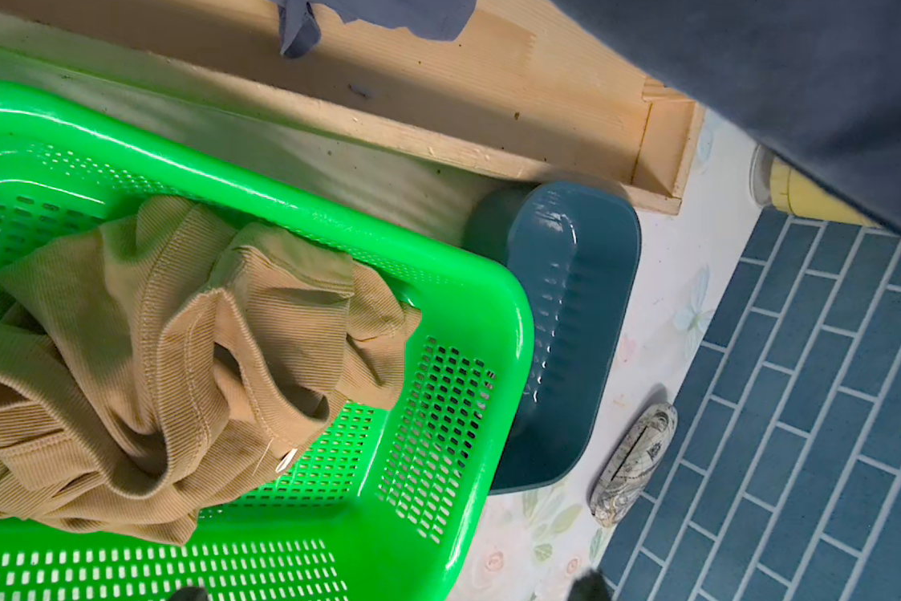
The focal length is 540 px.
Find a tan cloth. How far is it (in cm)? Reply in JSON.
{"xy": [184, 343], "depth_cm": 25.6}
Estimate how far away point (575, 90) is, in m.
0.464
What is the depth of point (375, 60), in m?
0.363
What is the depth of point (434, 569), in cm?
39.2
